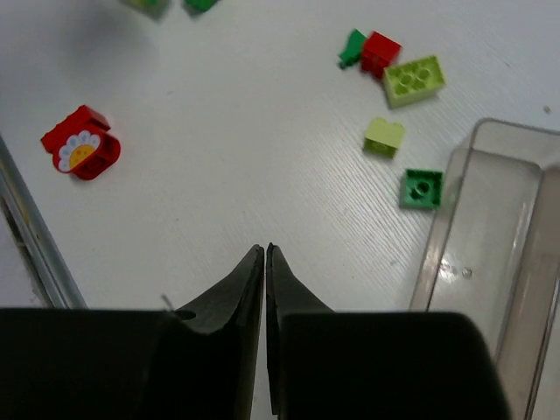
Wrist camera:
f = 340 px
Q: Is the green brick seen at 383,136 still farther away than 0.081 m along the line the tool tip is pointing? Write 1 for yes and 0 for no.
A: 1
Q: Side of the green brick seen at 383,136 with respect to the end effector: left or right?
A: right
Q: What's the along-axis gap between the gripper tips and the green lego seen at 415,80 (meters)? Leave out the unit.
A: 0.215
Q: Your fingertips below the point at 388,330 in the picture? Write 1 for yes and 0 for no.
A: 0
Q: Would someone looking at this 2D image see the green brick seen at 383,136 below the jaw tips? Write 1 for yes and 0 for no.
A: 0
